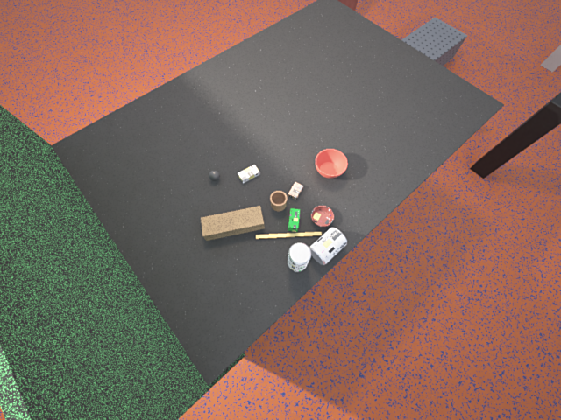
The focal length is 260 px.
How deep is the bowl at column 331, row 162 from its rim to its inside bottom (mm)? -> 52 millimetres
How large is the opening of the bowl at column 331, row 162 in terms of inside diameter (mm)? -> 113 millimetres
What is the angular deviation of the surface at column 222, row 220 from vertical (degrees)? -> 90 degrees
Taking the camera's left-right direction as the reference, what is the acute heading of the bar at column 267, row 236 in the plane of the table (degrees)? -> 3 degrees
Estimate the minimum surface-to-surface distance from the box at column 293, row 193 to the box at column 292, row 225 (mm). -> 55 millimetres
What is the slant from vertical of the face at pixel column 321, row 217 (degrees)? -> 90 degrees
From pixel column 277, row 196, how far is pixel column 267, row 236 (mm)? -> 155 millimetres
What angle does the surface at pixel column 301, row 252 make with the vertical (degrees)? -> 90 degrees
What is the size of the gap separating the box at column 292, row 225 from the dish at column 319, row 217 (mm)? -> 42 millimetres
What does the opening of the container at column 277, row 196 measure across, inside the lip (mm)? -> 49 millimetres
